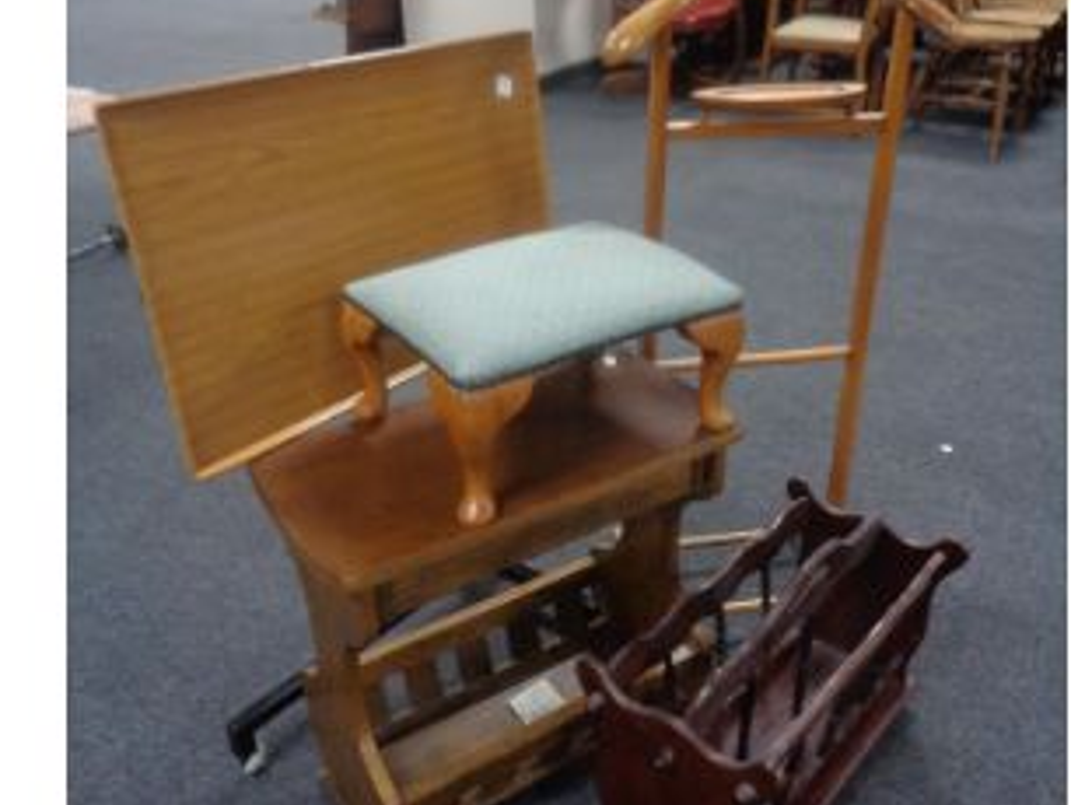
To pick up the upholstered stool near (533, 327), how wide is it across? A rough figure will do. 0.4 metres
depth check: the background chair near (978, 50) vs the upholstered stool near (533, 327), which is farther The background chair
